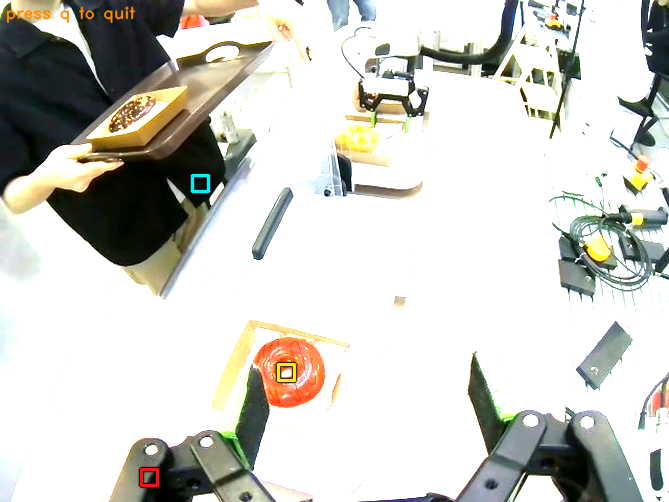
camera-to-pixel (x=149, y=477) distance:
7.5 cm
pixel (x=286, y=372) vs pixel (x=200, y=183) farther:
Pixel (x=200, y=183)
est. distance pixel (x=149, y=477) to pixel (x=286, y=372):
39.0 cm
